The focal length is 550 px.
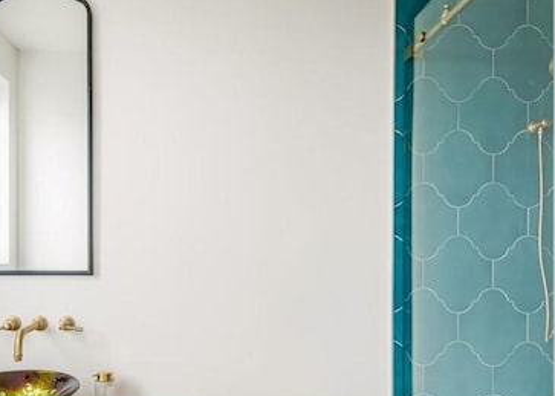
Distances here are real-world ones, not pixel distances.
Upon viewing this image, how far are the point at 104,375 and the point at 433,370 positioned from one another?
37.4 inches

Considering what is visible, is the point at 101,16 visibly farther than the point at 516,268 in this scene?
Yes

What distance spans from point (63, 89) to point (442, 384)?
4.63 feet

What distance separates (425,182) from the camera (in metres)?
1.68

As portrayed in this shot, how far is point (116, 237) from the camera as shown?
1.64 m

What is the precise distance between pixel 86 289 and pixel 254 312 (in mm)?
524

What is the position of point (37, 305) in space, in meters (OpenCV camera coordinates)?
(-0.74, 0.33, 1.59)

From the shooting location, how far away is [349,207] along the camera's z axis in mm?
1748

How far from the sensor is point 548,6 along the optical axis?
119 centimetres

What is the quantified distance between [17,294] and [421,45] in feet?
4.66

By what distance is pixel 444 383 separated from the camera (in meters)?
1.58

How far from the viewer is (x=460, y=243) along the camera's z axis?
1545mm

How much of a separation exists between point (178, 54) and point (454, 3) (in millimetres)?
792

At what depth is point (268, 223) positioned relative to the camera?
67.3 inches

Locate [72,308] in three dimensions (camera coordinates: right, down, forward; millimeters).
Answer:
(-629, 337, 1607)

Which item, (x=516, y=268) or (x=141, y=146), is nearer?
(x=516, y=268)

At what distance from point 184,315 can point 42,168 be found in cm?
63

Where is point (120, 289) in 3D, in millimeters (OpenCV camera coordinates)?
(-485, 282, 1634)

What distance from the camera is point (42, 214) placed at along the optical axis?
5.29ft

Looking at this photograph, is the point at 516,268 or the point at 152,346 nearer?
the point at 516,268

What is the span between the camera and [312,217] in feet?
5.67
